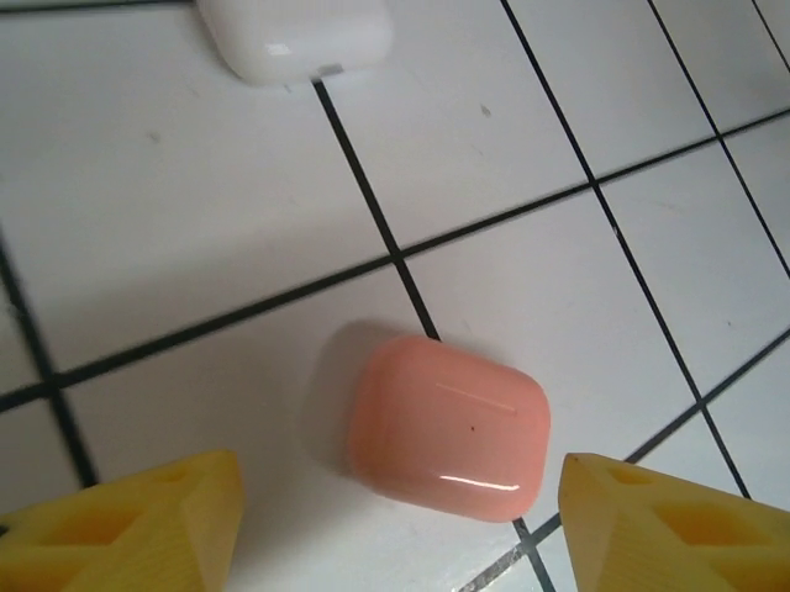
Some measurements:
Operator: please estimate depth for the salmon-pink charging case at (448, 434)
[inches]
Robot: It's 5.1 inches away.
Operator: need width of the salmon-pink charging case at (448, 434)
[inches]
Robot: About 2.2 inches across.
